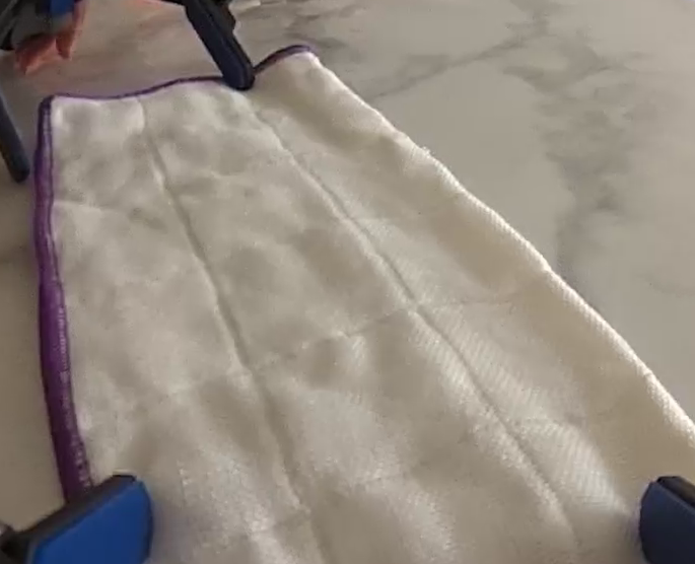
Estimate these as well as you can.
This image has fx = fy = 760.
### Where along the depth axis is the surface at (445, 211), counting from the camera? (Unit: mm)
243 millimeters

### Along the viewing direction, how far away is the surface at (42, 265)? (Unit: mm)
230 millimeters

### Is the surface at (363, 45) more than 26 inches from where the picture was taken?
No

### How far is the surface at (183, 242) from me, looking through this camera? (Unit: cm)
23.8 centimeters

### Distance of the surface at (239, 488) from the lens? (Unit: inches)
5.6 inches

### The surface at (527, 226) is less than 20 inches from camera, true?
Yes

